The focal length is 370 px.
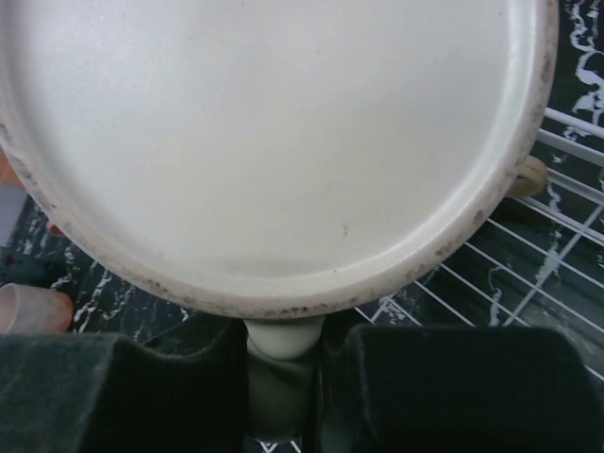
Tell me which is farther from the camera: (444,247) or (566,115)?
(566,115)

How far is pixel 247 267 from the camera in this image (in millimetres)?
75

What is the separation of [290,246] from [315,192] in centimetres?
1.2

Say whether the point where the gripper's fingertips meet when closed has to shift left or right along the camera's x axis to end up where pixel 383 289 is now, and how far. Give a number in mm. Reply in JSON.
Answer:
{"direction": "right", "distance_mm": 24}

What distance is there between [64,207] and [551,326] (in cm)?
35.4

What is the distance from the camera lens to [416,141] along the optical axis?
0.076 metres

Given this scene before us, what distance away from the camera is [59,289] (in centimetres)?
66.1

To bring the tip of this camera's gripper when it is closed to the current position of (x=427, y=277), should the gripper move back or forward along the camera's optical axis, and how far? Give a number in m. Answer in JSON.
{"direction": "forward", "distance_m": 0.214}

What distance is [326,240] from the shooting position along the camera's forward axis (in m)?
0.075

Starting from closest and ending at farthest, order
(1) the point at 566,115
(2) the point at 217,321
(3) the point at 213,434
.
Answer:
(3) the point at 213,434 < (2) the point at 217,321 < (1) the point at 566,115

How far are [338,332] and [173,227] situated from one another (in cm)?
4.1

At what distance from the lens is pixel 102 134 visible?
76 millimetres

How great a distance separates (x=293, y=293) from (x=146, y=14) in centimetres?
6.7

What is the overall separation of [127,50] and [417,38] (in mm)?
61

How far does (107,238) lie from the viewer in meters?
0.075

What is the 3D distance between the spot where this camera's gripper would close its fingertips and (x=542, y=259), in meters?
0.278

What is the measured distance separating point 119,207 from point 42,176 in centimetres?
1.6

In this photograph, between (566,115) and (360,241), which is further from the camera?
(566,115)

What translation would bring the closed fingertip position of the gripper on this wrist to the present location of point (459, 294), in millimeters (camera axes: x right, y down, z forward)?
(154, 44, 195)

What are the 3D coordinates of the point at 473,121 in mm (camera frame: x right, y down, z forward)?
(35, -22, 76)

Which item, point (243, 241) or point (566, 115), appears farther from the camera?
point (566, 115)

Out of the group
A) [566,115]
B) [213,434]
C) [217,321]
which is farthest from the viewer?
[566,115]

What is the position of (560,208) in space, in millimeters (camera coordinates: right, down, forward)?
(228, -19, 326)

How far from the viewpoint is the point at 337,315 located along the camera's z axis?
3.56 inches

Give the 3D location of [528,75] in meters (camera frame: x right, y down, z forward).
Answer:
(0.046, -0.032, 0.075)

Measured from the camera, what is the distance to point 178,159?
76 mm

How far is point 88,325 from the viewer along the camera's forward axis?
59.4 cm
